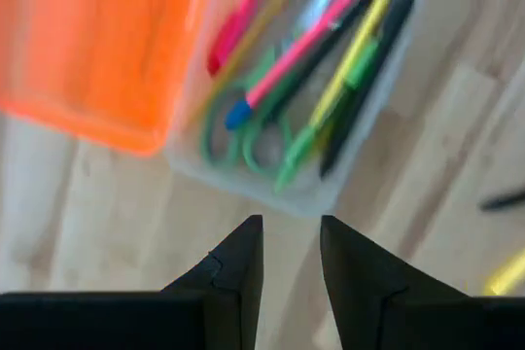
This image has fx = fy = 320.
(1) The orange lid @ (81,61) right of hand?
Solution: No
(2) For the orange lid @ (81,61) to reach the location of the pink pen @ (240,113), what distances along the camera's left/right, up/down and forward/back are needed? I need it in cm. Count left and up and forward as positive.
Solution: [-12.4, -4.2, -0.7]
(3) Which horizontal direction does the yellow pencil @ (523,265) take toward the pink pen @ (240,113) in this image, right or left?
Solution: left
